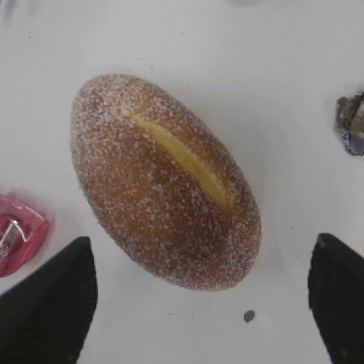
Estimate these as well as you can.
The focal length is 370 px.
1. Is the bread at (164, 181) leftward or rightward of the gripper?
left
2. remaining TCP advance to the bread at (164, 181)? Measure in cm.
roughly 3 centimetres
